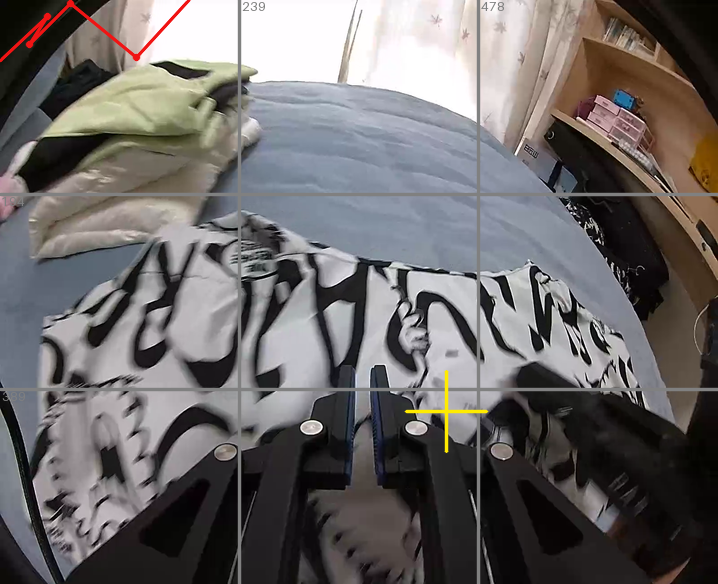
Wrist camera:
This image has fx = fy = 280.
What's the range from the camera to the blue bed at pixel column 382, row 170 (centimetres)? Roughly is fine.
42
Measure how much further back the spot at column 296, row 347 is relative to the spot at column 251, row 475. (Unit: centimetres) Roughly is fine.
9
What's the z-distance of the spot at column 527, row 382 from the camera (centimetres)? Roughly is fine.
15
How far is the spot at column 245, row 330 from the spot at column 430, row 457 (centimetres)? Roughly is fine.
13
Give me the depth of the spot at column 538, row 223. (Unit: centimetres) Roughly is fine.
46
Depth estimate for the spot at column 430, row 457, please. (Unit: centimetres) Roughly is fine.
6
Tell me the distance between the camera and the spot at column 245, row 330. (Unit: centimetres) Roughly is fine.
15
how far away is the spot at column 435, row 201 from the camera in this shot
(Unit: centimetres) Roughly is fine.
40
